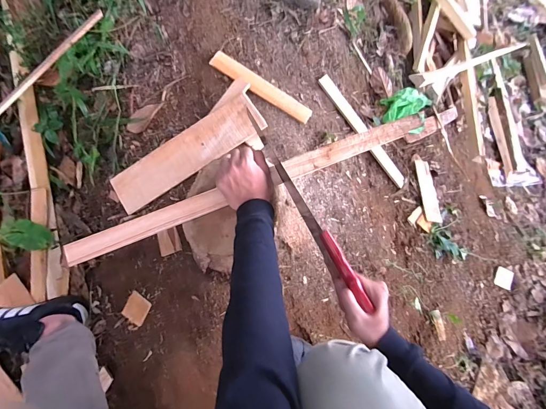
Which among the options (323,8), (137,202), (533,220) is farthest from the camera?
(533,220)

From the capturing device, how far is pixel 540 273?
1015 mm

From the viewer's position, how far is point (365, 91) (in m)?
1.008

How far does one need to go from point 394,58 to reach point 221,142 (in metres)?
0.700

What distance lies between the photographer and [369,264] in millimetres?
752

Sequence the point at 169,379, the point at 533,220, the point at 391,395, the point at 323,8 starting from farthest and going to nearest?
the point at 533,220 → the point at 323,8 → the point at 169,379 → the point at 391,395

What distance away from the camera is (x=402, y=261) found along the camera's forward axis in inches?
32.72

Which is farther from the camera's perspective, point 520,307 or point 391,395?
point 520,307

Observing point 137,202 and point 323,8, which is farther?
point 323,8

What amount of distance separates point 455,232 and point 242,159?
2.394ft

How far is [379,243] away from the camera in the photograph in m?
0.792

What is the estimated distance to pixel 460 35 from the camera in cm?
118.5

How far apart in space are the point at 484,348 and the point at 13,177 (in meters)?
1.465

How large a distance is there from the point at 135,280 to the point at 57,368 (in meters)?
0.208

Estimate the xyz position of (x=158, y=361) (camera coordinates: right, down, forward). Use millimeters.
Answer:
(-246, 336, 663)

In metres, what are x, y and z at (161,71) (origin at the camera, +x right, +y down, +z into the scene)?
(-0.292, -0.347, 0.806)

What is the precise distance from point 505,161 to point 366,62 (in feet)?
2.284

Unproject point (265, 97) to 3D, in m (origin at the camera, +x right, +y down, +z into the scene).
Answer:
(-0.019, -0.275, 0.791)

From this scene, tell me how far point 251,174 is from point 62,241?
612 mm

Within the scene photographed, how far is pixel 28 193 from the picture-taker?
2.888 ft

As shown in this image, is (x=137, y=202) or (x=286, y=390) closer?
(x=286, y=390)

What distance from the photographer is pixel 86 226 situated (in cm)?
80.3

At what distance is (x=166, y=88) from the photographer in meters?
0.799
